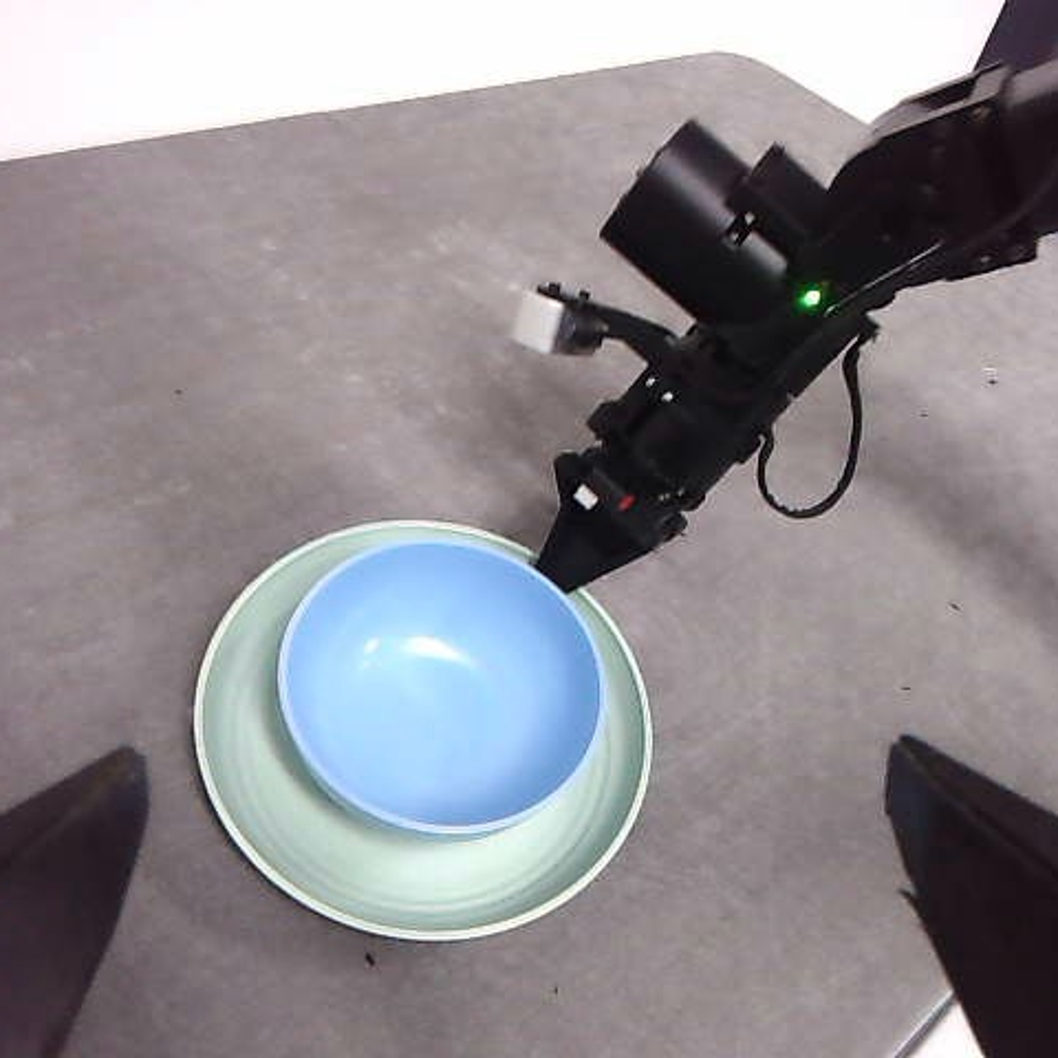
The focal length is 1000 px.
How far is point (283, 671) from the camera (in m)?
0.428
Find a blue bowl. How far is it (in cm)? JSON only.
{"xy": [439, 671], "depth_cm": 49.3}
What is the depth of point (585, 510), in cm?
48.3
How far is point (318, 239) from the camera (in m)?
0.732
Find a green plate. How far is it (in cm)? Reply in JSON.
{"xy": [380, 880], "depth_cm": 41.4}
